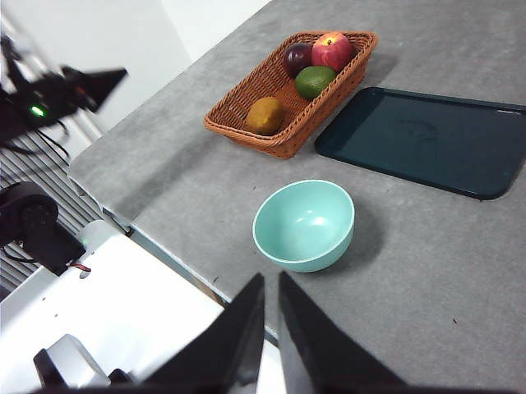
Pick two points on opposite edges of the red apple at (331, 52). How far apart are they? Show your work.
Actual size ≈ 6.2 cm
Edge pixels: (319, 65), (346, 38)
Size in pixels = √((346 − 319)² + (65 − 38)²) = 38 px
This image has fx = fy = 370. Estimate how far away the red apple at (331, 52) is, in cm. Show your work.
Distance from the camera = focal length × actual size ÷ size in pixels = 370 × 6.2 ÷ 38 = 60.4 cm
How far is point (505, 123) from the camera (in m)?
0.475
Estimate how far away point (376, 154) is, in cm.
51.9
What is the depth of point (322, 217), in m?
0.467
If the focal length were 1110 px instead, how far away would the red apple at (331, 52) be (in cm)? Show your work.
Distance from the camera = focal length × actual size ÷ size in pixels = 1110 × 6.2 ÷ 38 = 181.1 cm
